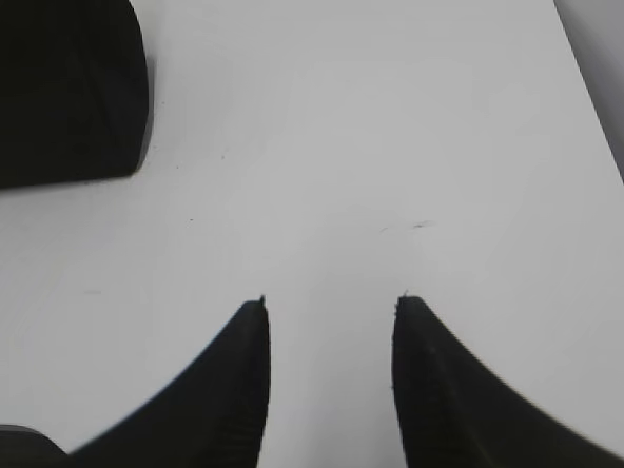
whats the distance gripper tips -> the bag seen at (63, 95) Answer: approx. 30.4 centimeters
